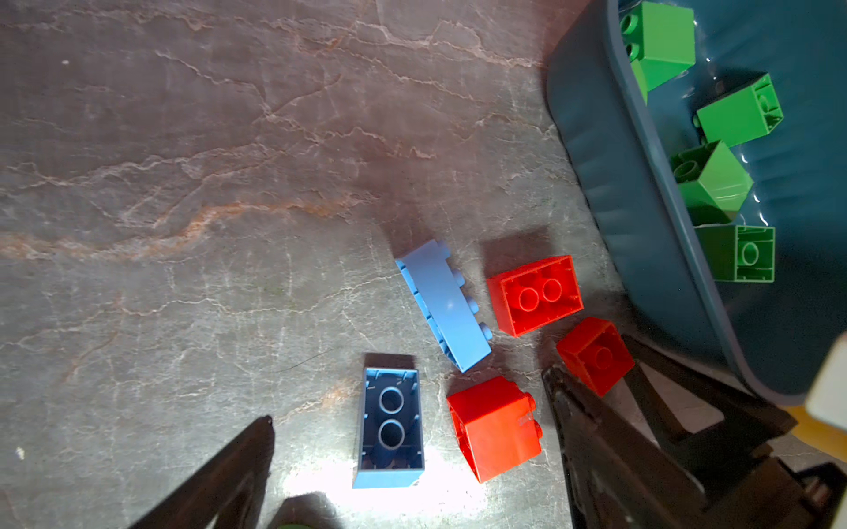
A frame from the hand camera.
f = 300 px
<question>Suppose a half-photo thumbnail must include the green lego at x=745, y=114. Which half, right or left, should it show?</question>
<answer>Right.</answer>
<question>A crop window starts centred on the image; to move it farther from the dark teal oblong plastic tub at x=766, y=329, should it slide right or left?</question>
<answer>Left.</answer>
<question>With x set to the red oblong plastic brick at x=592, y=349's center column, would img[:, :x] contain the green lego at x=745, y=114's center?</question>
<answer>No.</answer>
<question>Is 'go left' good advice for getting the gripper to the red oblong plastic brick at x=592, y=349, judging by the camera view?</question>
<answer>No.</answer>
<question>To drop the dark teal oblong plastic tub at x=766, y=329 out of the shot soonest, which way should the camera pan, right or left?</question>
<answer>Left.</answer>
